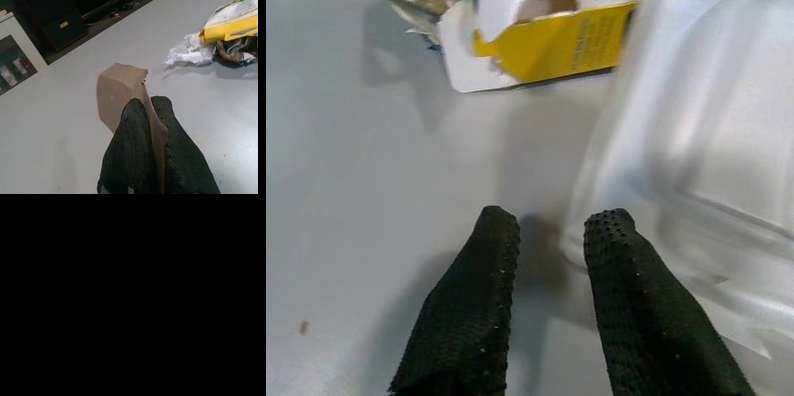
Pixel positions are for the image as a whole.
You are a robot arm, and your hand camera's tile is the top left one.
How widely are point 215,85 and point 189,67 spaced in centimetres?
6.9

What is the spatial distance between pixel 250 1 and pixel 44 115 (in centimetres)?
39.4

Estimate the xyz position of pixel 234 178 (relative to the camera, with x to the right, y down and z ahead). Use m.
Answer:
(0.088, 0.068, 0.168)

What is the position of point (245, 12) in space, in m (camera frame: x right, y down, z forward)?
(0.164, -0.119, 0.279)

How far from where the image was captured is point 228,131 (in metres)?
0.205

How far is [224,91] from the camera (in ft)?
0.822

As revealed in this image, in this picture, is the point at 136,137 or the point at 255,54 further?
the point at 255,54

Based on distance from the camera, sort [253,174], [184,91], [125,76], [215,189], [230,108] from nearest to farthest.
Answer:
[215,189] < [125,76] < [253,174] < [230,108] < [184,91]

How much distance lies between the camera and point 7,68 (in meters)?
0.958

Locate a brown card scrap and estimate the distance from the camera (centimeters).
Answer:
[116, 90], 13.6 centimeters

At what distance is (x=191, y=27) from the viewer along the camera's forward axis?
429 millimetres

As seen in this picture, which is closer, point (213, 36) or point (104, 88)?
point (104, 88)

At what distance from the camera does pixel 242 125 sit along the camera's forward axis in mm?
204

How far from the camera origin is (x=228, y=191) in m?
0.162

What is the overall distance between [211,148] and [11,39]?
1014 mm

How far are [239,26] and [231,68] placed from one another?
0.187 ft

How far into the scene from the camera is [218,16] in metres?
0.315

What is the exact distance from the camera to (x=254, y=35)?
262 mm
